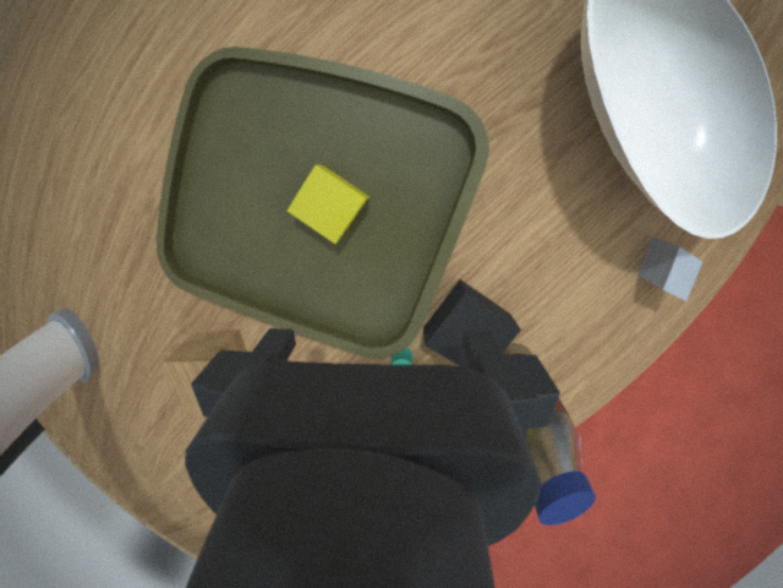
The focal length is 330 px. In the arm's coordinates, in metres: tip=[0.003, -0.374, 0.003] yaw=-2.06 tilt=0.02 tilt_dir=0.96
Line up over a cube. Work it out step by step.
Cube: pixel (196, 360)
Spot straight below the gripper: (387, 283)
Gap right in the image ≈ -0.129 m
Gap up in the image ≈ -0.041 m
Image right, in the arm's axes = (cos(yaw), sin(yaw)) = (cos(-2.06), sin(-2.06)) = (-0.470, -0.883)
Image up, in the arm's axes = (-sin(yaw), cos(yaw)) = (0.883, -0.470)
Move = gap right × image right + gap up × image up = -0.129 × (-0.470, -0.883) + (-0.041) × (0.883, -0.470) = (0.024, 0.133) m
Target = tip + move = (0.003, -0.374) + (0.024, 0.133) = (0.027, -0.241) m
Length of the move = √(0.024² + 0.133²) = 0.135 m
Lined up already (within 0.02 m)? 0.135 ≥ 0.02, so no
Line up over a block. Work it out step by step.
Block: pixel (466, 316)
Spot straight below the gripper: (387, 283)
Gap right in the image ≈ 0.050 m
Gap up in the image ≈ -0.013 m
Image right, in the arm's axes = (cos(yaw), sin(yaw)) = (cos(-2.06), sin(-2.06)) = (-0.470, -0.883)
Image up, in the arm's axes = (-sin(yaw), cos(yaw)) = (0.883, -0.470)
Move = gap right × image right + gap up × image up = 0.050 × (-0.470, -0.883) + (-0.013) × (0.883, -0.470) = (-0.035, -0.038) m
Target = tip + move = (0.003, -0.374) + (-0.035, -0.038) = (-0.032, -0.412) m
Length of the move = √((-0.035)² + (-0.038)²) = 0.052 m
Lined up already (within 0.02 m)? 0.052 ≥ 0.02, so no
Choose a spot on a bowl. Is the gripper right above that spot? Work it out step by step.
Bowl: pixel (680, 107)
Spot straight below the gripper: (387, 283)
Gap right in the image ≈ 0.225 m
Gap up in the image ≈ 0.148 m
Image right, in the arm's axes = (cos(yaw), sin(yaw)) = (cos(-2.06), sin(-2.06)) = (-0.470, -0.883)
Image up, in the arm's axes = (-sin(yaw), cos(yaw)) = (0.883, -0.470)
Move = gap right × image right + gap up × image up = 0.225 × (-0.470, -0.883) + 0.148 × (0.883, -0.470) = (0.025, -0.268) m
Target = tip + move = (0.003, -0.374) + (0.025, -0.268) = (0.028, -0.642) m
Length of the move = √(0.025² + (-0.268)²) = 0.269 m
Lined up (within 0.02 m)? 0.269 ≥ 0.02, so no
